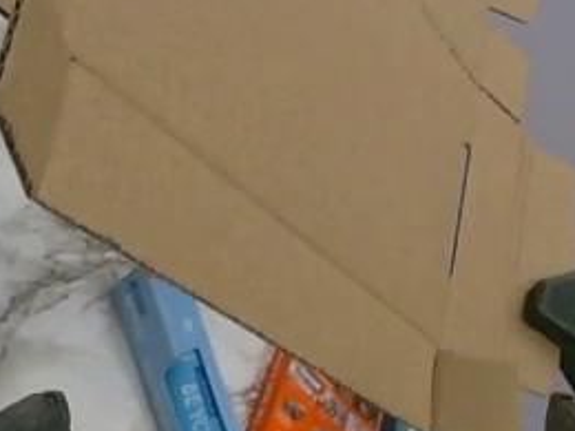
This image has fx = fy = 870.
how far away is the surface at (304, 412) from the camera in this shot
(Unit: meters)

0.589m

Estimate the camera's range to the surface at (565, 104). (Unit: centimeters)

69.8cm

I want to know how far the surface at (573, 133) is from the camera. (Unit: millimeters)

699mm

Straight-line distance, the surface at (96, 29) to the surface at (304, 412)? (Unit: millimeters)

484mm

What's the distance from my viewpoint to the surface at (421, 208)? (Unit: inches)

8.3in

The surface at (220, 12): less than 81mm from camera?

No

